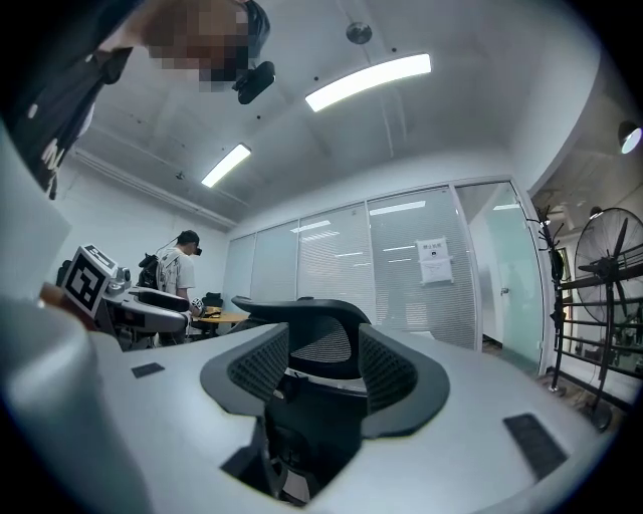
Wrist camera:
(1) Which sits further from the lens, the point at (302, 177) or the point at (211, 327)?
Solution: point at (302, 177)
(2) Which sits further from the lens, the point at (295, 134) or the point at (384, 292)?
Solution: point at (295, 134)
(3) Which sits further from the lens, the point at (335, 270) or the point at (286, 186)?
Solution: point at (286, 186)
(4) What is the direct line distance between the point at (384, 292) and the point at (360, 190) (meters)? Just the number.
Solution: 1.33
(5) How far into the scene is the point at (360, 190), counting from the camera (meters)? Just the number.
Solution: 1.91
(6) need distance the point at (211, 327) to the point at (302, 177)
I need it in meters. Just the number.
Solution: 2.86
